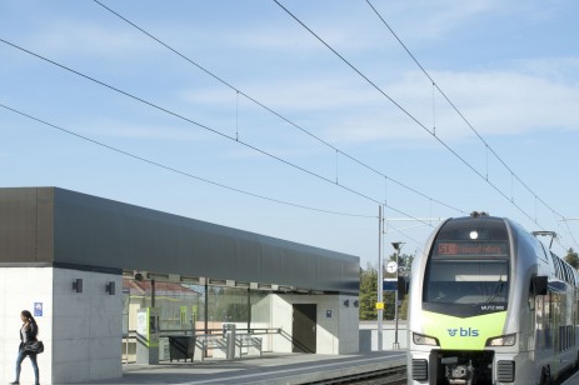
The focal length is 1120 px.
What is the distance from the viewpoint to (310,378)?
27.4 meters

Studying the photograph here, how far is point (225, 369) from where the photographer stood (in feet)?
96.4

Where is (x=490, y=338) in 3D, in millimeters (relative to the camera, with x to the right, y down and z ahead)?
(3312, 2397, 18390)

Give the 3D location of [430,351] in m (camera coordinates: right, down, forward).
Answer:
(2.34, 2.64, 18.51)

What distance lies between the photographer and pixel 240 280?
3284 cm

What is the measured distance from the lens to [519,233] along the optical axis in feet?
65.4

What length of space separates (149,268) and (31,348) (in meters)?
6.49

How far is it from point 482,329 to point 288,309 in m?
23.2

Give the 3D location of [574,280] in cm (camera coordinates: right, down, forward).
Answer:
(758, 235, 2978)

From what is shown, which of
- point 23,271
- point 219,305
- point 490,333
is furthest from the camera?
point 219,305

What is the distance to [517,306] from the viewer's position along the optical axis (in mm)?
18595

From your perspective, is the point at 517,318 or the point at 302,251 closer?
the point at 517,318

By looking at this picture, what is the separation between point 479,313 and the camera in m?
18.6

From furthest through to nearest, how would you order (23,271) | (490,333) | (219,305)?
(219,305)
(23,271)
(490,333)

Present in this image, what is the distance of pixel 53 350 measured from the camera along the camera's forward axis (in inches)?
844

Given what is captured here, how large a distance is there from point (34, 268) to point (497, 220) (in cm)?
887

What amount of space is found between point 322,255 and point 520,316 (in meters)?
21.7

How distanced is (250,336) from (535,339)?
62.2 feet

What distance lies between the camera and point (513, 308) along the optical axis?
1858cm

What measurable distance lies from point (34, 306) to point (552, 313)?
1024 cm

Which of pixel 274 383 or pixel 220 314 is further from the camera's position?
pixel 220 314

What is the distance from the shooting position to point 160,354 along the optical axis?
103 ft

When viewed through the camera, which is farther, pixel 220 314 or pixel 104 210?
pixel 220 314
